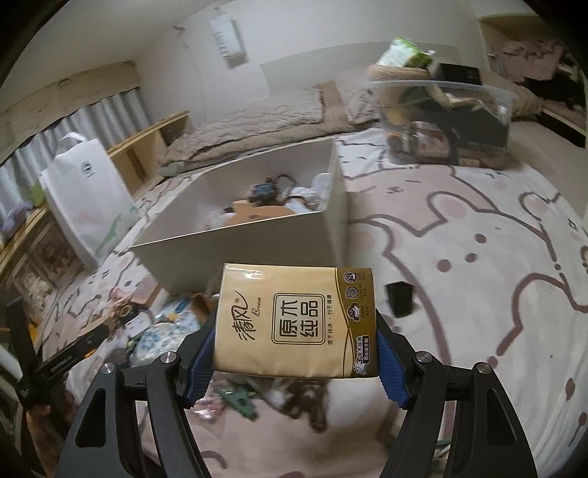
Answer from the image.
Q: From the camera, how far is pixel (175,147), in mm? No need to be exact.
A: 972
Q: Can you see whether pixel (476,349) or pixel (359,68) is farther from the camera?
A: pixel (359,68)
Q: How far is the open white cardboard box located at (257,235) from where the picture was taken, in mm? No need to be exact.
A: 217
Q: In this picture, how far from the camera is pixel (471,349), in mm? No need to be exact.
A: 152
Q: what is distance of pixel (299,141) to the camera
(Unit: mm) No need to be exact.
A: 830
Q: Estimate how far from the lens pixel (245,252) is. (Unit: mm) No need to be exact.
A: 236
